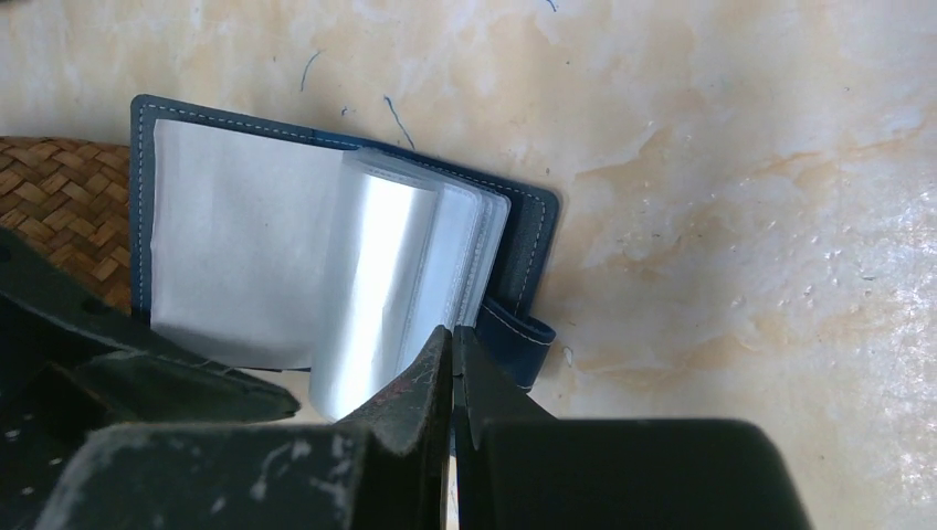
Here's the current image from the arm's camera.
Will moving the gripper forward by 0.031 meters undershoot the card holder seen at (238, 237) at the fingertips?
1: No
2: Yes
2
Where is the wicker basket seen at (55, 210) relative to the card holder seen at (238, 237) in the image, left or right?
1: left
2: right
1
